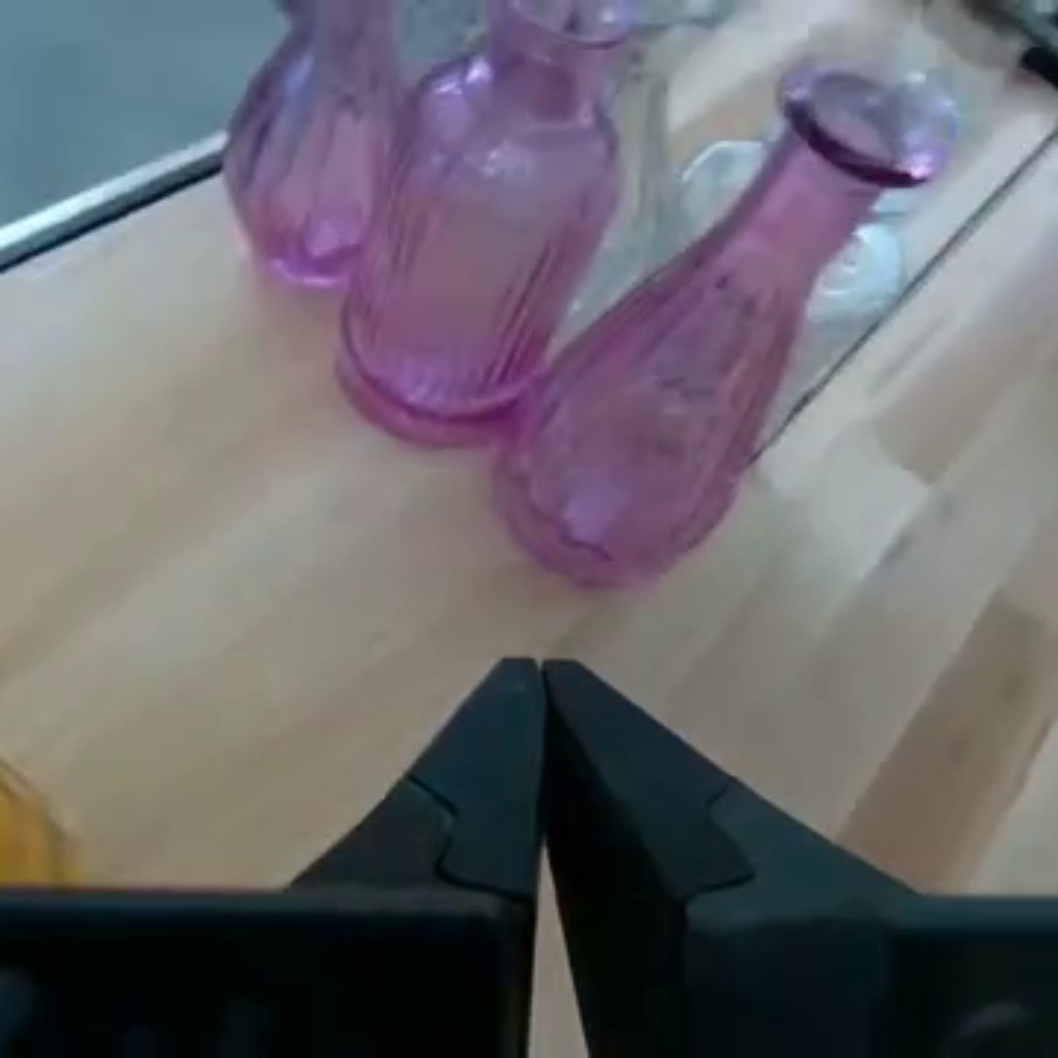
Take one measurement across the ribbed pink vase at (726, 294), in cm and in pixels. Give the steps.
Real span: about 14.3 cm
Edge pixels: (557, 568), (862, 76)
Span in pixels = sqrt((862 - 557)^2 + (568 - 76)^2) = 579 px
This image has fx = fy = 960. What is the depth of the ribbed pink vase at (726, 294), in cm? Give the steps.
Depth = focal length * real span / span in pixels = 960 * 14.3 / 579 = 23.7 cm
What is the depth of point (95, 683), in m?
0.236
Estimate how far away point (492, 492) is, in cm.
29.2
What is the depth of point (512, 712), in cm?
8.8
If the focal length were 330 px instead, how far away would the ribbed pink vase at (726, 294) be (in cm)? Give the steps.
Depth = focal length * real span / span in pixels = 330 * 14.3 / 579 = 8.2 cm
